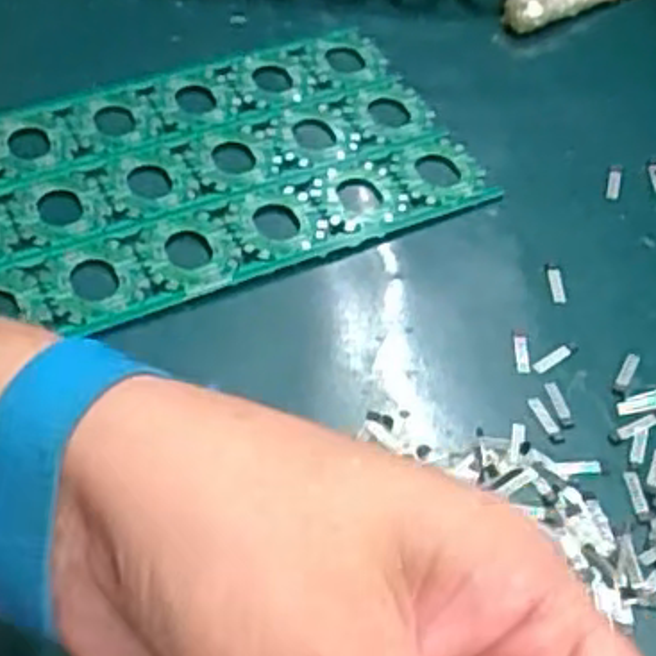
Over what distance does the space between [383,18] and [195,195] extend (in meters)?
0.156

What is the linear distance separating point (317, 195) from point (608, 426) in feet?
0.459

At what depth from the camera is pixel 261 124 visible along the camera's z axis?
424mm

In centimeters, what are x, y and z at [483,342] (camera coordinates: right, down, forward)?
(5.3, 0.5, 35.7)

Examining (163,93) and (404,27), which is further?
(404,27)

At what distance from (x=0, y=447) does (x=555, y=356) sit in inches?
8.20

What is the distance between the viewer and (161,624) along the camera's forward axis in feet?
0.582

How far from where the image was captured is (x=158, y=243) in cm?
37.6

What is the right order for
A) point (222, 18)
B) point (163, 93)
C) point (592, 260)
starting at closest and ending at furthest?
point (592, 260) < point (163, 93) < point (222, 18)

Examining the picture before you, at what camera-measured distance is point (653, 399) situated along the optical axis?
339 millimetres

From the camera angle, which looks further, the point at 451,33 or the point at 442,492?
the point at 451,33

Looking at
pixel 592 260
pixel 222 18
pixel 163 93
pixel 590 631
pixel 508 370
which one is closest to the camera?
pixel 590 631

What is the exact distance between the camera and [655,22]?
1.643 feet

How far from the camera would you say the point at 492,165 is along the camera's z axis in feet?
1.362

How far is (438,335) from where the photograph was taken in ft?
1.179

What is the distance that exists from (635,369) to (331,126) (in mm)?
159

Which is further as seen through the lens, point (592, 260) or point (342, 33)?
point (342, 33)

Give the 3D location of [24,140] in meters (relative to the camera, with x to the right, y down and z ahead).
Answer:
(-0.118, -0.073, 0.410)

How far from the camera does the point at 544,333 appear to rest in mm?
360

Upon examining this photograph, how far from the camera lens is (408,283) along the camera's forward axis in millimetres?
373

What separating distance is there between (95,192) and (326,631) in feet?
0.861

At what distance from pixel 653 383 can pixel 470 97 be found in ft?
0.542

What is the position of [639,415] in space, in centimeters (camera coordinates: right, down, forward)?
(9.9, 2.8, 33.4)
